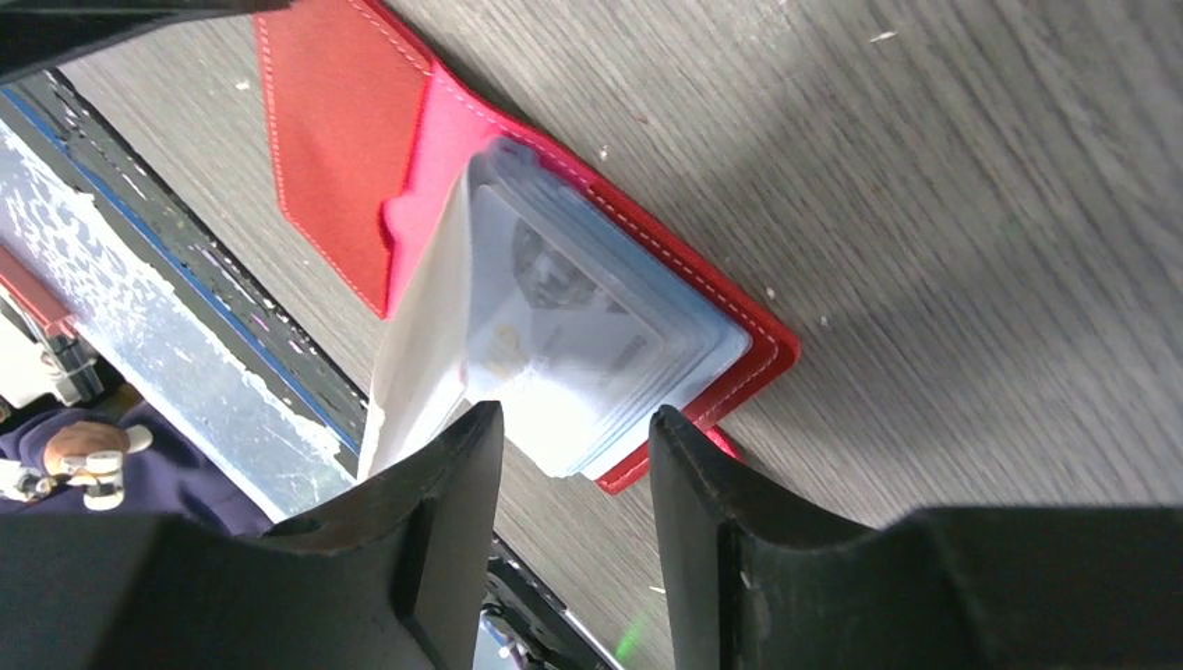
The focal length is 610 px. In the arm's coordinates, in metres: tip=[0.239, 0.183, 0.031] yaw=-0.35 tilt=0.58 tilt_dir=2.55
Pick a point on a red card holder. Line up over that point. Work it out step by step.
Red card holder: pixel (380, 126)
Where the gripper would land: (572, 415)
Gap right in the image: about -0.070 m
Gap up in the image: about 0.051 m
Image right, in the arm's axes = (cos(yaw), sin(yaw)) = (cos(-0.35), sin(-0.35)) = (0.939, -0.343)
Image up, in the arm's axes = (-sin(yaw), cos(yaw)) = (0.343, 0.939)
Move = gap right * image right + gap up * image up = -0.070 * (0.939, -0.343) + 0.051 * (0.343, 0.939) = (-0.048, 0.072) m
Target = tip + move = (0.239, 0.183) + (-0.048, 0.072) = (0.191, 0.255) m
Distance to move = sqrt((-0.048)^2 + 0.072^2) = 0.087 m
Lined up before moving (within 0.02 m)? 0.087 >= 0.02, so no
